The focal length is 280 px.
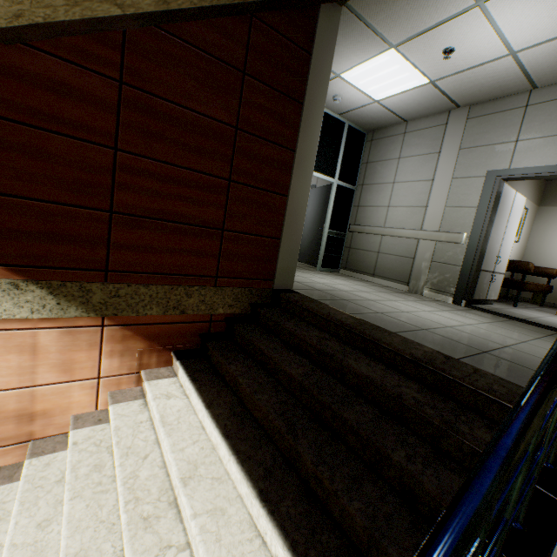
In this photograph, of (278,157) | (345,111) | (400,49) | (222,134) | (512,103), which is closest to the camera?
(222,134)

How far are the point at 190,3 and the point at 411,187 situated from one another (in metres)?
4.70

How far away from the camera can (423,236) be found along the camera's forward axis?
5.16m

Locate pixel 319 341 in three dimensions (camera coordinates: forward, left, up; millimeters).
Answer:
(2348, -348, -532)

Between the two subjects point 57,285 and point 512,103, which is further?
point 512,103

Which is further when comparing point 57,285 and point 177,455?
point 57,285

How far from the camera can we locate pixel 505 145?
4.26 m

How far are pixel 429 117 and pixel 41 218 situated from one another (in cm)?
615

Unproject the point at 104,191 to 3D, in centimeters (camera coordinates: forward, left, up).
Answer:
(227, 142, 71)

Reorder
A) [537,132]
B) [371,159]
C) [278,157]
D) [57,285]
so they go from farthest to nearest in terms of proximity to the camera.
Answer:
[371,159] → [537,132] → [278,157] → [57,285]

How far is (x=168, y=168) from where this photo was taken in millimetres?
2490

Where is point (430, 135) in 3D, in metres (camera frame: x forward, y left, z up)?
(5.20, -2.84, 2.67)

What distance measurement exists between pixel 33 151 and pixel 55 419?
2189 mm

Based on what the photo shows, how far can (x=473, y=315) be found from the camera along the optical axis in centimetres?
390

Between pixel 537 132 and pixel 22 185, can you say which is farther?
pixel 537 132

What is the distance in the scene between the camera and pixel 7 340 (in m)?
2.13

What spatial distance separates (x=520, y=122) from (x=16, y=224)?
20.3 feet

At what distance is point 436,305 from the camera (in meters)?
4.29

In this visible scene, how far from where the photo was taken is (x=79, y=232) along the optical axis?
224 centimetres

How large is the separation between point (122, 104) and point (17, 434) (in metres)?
2.82

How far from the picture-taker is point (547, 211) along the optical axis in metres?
7.53

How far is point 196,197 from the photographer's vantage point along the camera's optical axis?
2678mm

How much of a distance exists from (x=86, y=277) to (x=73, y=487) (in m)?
1.50
